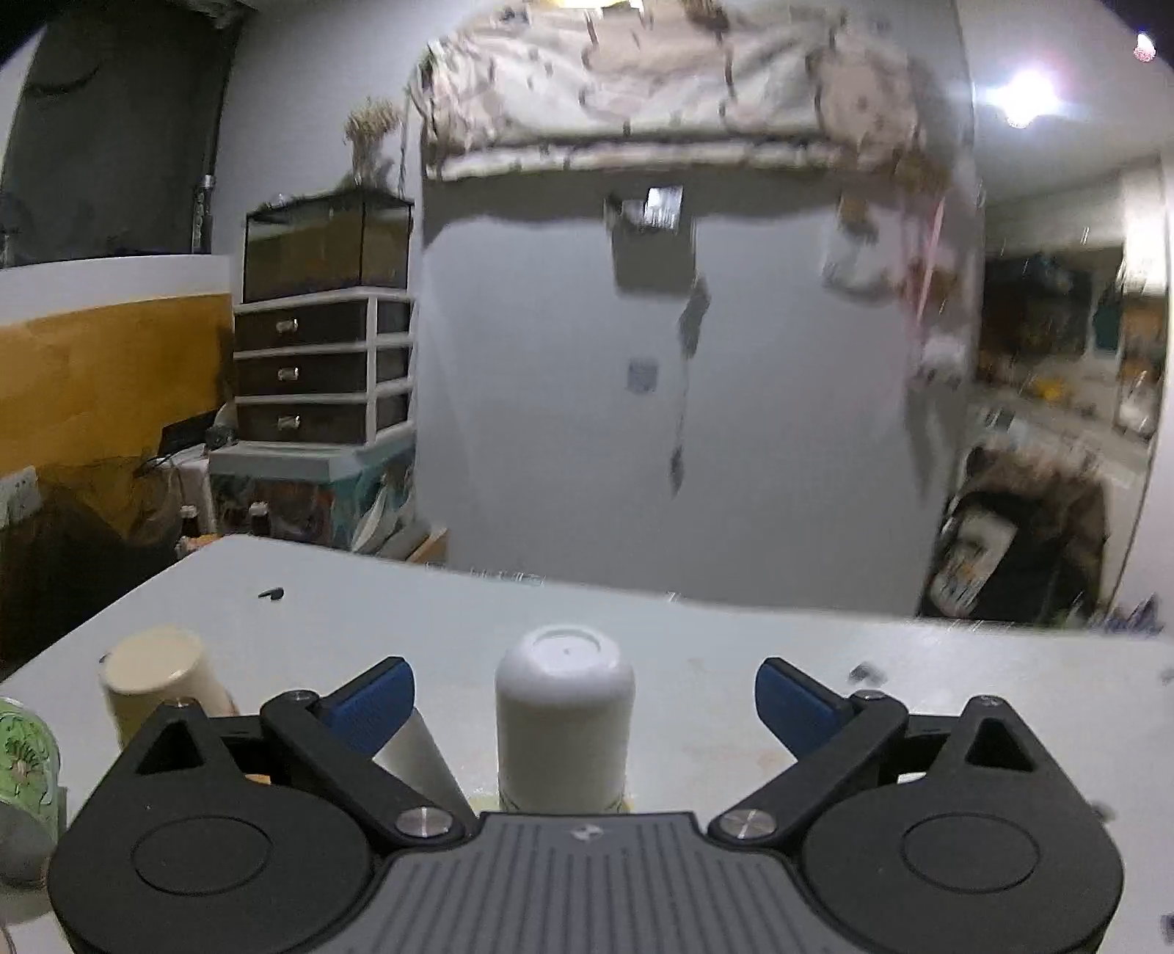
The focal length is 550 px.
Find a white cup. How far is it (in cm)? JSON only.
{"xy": [564, 684], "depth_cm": 21.5}
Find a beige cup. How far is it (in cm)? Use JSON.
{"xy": [161, 664], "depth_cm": 18.2}
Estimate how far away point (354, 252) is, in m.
0.80
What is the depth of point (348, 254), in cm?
80.4
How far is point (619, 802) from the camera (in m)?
0.25
